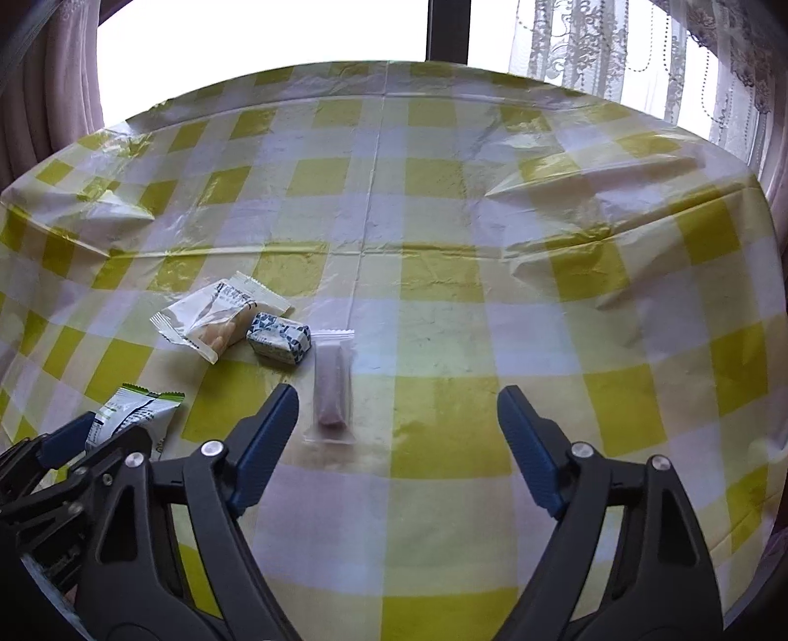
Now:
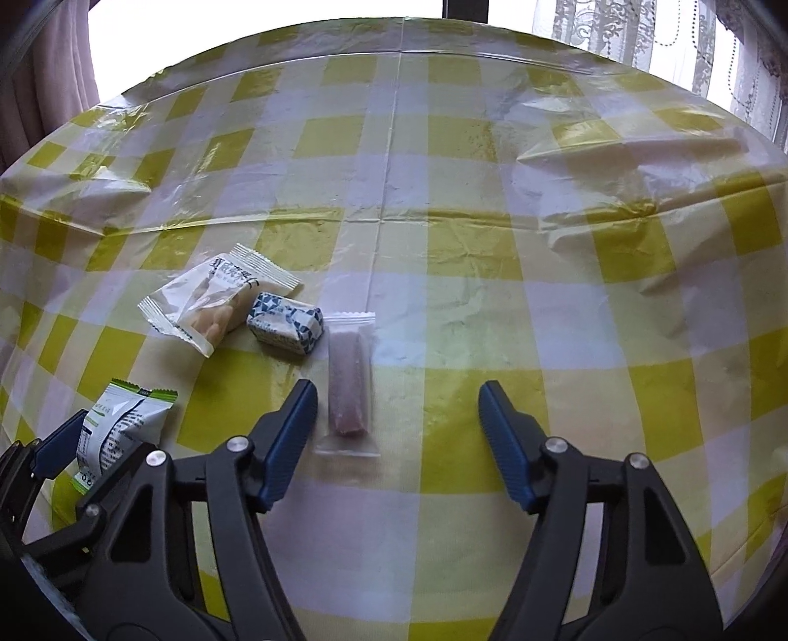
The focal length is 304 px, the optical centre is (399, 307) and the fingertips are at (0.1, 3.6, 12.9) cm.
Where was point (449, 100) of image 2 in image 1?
[426, 142]
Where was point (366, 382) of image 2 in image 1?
[346, 386]
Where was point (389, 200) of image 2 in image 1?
[369, 236]
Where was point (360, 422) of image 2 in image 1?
[340, 416]
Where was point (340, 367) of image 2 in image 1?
[324, 372]
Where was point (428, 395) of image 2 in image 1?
[398, 397]
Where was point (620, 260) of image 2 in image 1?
[577, 280]
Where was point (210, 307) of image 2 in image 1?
[215, 323]
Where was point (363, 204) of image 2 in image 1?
[347, 239]
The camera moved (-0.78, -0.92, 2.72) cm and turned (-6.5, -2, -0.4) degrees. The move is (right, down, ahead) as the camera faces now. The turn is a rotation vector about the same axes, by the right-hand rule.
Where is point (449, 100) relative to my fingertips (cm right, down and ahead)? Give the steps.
Same point in image 1: (426, 142)
Lens distortion: too large to triangulate
Depth ≈ 23.4 cm
Right of the camera ≈ 4.8 cm
Down from the camera ≈ -19.3 cm
Offset = (right, down, depth) - fingertips = (4.8, -19.3, 23.4) - (0.1, 3.6, 12.9) = (4.7, -22.9, 10.5) cm
Would the fingertips close on that exact spot? no
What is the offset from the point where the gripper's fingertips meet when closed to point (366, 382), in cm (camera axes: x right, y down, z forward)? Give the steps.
Same point in image 1: (346, 386)
Lens distortion: small
Without the rotation = (346, 386) rotated by (6.5, 2, 0.4) degrees = (358, 349)
Shift in y = 349 - 382 = -33 px
Pixels from centre = 349 - 307 = 42 px
Depth = (focal length * move down - pixels from centre * move ahead) / shift = (304 * (-0.92) - 42 * 2.72) / (-33) = (-279.68 - 114.24) / (-33) = -393.92 / (-33) = 11.9 cm
Right of the camera = (x - centre x) * depth / focal length = (366 - 399) * 11.9 / 304 = -1.3 cm
Down from the camera = (y - centre y) * depth / focal length = (382 - 307) * 11.9 / 304 = 2.9 cm
Offset = (right, down, depth) - fingertips = (-1.3, 2.9, 11.9) - (0.1, 3.6, 12.9) = (-1.4, -0.7, -1.0) cm
Would the fingertips close on that exact spot? yes
